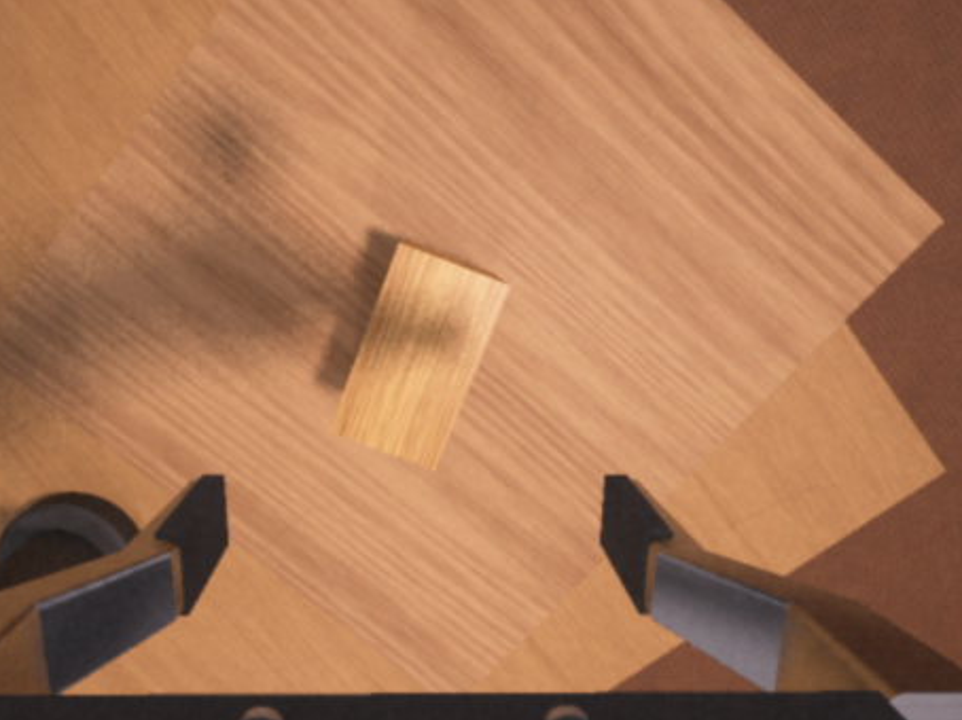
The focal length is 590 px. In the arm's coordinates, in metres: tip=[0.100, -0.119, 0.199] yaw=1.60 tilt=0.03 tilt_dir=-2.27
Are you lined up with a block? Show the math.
Block: pixel (420, 354)
Where the gripper would land: (421, 360)
Offset right in the picture ≈ 0.000 m
Offset up in the picture ≈ 0.003 m
Picture right, in the arm's axes = (cos(yaw), sin(yaw)) = (cos(1.60), sin(1.60)) = (-0.029, 1.000)
Picture up, in the arm's axes = (-sin(yaw), cos(yaw)) = (-1.000, -0.029)
Move = offset right * picture right + offset up * picture up = 0.000 * (-0.029, 1.000) + 0.003 * (-1.000, -0.029) = (-0.003, 0.000) m
Goal = tip + move = (0.100, -0.119) + (-0.003, 0.000) = (0.097, -0.119) m
Length of the move = sqrt((-0.003)^2 + 0.000^2) = 0.003 m
Lined up (within 0.02 m)? 0.003 < 0.02, so yes
